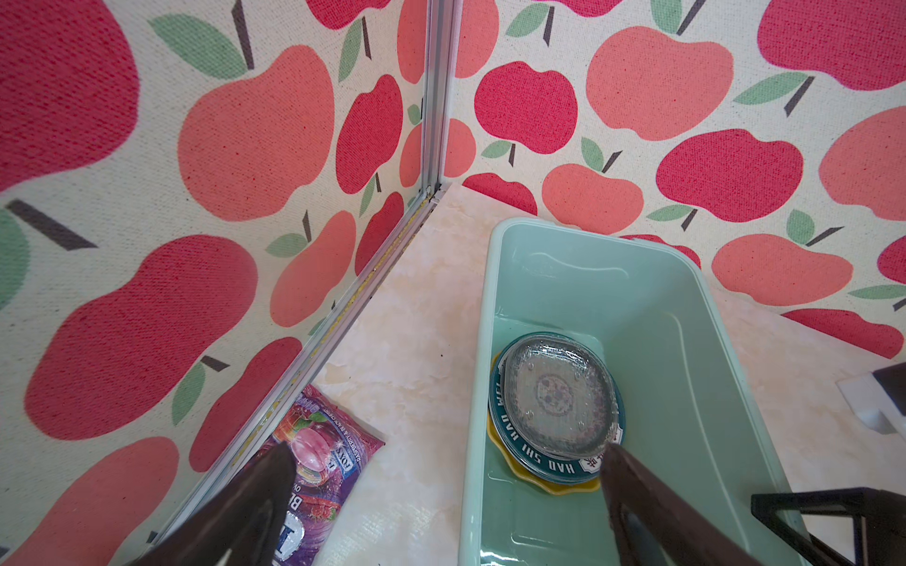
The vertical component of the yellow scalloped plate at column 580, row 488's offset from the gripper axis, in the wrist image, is 31.2 centimetres down.
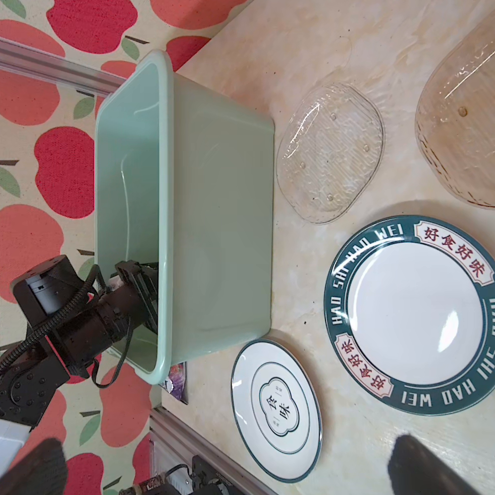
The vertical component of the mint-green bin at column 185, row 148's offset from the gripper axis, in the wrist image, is 2.2 centimetres up.
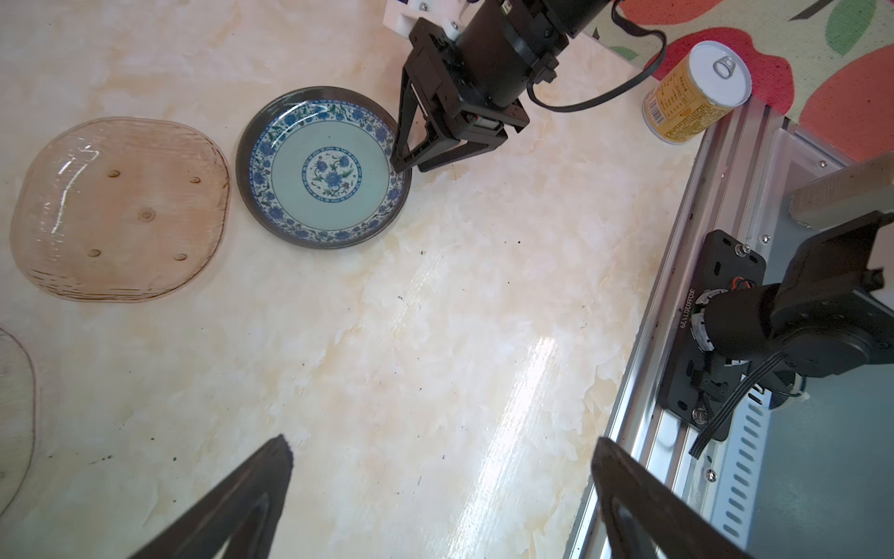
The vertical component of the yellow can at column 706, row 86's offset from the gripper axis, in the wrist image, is 10.5 centimetres up.
